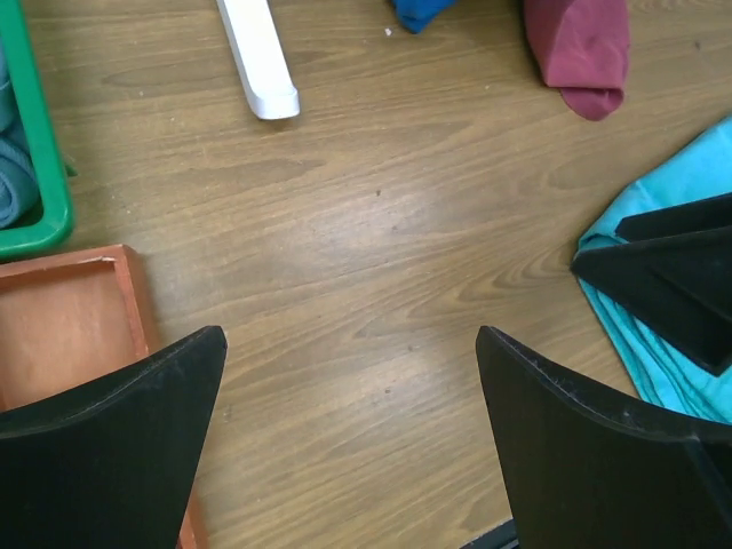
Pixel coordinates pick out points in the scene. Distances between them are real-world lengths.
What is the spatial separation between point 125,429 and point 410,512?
29.7 centimetres

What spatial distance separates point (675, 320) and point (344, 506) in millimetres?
243

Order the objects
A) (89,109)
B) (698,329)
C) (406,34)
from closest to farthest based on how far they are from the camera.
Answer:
(698,329) < (89,109) < (406,34)

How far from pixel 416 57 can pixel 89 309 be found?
12.00 inches

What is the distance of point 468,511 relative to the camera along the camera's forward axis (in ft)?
1.152

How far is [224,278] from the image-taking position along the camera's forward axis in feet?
1.000

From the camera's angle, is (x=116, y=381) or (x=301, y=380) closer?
(x=116, y=381)

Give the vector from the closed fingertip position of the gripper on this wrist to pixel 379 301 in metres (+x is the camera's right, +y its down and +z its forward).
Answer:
(0.014, -0.003, 0.190)

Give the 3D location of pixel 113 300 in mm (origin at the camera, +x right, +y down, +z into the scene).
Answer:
(-160, 13, 279)

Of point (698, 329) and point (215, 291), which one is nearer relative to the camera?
point (698, 329)

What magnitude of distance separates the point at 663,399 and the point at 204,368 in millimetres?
422

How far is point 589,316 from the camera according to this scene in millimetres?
402

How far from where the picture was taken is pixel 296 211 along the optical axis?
0.324 metres

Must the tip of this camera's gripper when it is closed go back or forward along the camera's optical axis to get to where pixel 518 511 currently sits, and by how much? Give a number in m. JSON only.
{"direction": "back", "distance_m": 0.038}

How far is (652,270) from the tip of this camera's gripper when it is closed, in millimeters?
156

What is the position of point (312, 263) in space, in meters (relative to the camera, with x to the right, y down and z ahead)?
(-0.041, -0.012, 0.325)

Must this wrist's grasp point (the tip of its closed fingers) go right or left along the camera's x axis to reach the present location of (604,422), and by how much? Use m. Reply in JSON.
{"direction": "right", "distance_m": 0.044}

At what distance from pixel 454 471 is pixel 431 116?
0.935ft

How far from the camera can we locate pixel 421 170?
358 mm

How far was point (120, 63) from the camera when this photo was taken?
29.3 cm

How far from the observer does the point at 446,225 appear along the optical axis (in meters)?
0.362

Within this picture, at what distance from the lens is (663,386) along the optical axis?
0.399 metres

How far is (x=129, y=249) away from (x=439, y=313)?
0.728ft

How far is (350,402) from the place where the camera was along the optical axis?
32.7cm

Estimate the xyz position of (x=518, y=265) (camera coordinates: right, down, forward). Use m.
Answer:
(0.127, -0.012, 0.381)

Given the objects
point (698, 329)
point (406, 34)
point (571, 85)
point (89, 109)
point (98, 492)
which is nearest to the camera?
point (98, 492)

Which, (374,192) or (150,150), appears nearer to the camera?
(150,150)
